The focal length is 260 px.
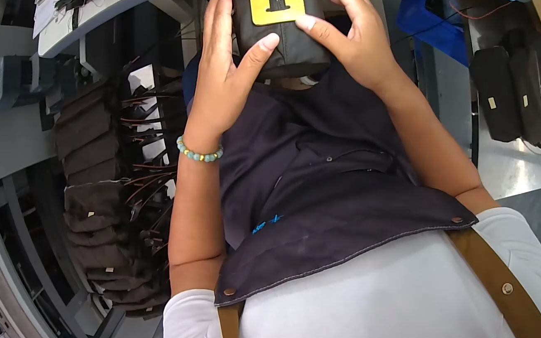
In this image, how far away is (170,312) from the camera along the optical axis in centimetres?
25.4

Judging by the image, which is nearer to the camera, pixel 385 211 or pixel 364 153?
pixel 385 211

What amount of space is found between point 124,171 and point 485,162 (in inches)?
36.02

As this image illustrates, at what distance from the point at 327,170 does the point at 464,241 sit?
24.8 centimetres

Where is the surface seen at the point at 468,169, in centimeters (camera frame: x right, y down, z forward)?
(27.3, -0.7, 27.9)

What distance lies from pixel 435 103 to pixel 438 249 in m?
1.149

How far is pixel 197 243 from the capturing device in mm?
315

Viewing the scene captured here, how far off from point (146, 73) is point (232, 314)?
63.5 centimetres

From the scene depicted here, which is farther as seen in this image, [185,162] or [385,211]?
[185,162]

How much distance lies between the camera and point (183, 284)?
296mm

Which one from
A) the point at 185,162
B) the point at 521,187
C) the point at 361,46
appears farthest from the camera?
the point at 521,187

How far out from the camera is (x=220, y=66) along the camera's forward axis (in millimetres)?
226

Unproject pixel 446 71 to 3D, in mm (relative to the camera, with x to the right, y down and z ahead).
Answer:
(870, -534, 1015)

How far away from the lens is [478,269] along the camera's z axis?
144 mm

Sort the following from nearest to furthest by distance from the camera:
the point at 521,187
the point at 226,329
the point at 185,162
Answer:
the point at 226,329 < the point at 185,162 < the point at 521,187

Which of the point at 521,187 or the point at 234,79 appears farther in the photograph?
the point at 521,187

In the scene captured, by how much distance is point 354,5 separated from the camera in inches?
7.96

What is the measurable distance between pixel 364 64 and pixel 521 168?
71.3 centimetres

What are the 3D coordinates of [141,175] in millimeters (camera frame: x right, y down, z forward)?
(-338, 8, 603)

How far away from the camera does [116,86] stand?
0.529m

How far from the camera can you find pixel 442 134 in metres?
0.265

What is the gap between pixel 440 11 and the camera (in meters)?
0.642

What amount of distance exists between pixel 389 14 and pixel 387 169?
85.7 centimetres
